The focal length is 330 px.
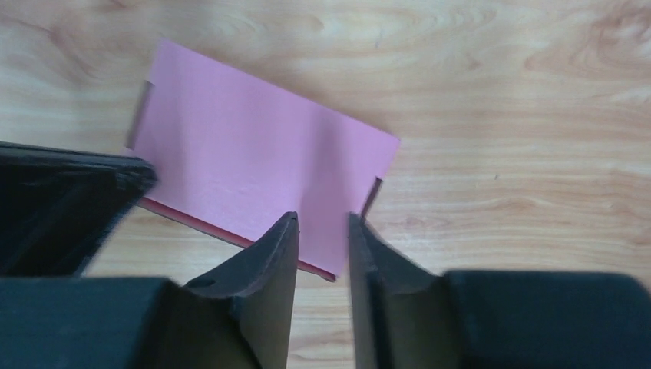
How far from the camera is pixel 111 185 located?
0.131 meters

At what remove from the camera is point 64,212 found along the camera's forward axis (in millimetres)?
116

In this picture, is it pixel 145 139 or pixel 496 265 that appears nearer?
pixel 145 139

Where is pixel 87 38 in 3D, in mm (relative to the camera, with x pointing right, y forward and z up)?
(-131, 182, 80)

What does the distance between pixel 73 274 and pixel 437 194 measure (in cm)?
17.7

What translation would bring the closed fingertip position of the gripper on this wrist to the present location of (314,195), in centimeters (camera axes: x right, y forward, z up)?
(0.2, 1.8, 1.1)

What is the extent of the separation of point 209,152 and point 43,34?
12.1cm

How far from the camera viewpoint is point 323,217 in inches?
6.60

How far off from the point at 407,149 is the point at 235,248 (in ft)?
0.385

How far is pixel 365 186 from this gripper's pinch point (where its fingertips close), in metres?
0.037

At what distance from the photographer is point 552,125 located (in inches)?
7.32

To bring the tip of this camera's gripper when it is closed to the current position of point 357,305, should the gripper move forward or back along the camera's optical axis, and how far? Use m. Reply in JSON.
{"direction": "back", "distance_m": 0.054}

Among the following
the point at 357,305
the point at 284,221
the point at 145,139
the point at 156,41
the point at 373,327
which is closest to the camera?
the point at 373,327

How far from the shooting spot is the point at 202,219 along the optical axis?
16.6 centimetres

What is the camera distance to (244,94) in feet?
0.535

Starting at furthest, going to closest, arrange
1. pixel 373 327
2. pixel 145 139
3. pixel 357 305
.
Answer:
1. pixel 145 139
2. pixel 357 305
3. pixel 373 327

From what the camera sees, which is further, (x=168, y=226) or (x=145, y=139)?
(x=168, y=226)

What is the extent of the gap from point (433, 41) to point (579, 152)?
10.6 centimetres

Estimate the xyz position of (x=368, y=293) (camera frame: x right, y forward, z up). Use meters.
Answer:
(0.010, 0.071, -0.024)

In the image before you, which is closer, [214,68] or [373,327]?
[373,327]

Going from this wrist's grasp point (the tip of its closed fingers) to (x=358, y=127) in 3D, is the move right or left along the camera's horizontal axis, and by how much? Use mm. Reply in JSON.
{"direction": "right", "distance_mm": 24}

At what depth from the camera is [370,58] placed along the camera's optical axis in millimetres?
182

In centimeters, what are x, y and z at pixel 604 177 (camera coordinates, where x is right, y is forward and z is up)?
(16.4, 19.0, 0.3)

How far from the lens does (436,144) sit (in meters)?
0.188

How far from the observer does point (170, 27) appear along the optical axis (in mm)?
181

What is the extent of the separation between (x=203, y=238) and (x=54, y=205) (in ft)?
0.299

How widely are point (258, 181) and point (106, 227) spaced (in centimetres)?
6.7
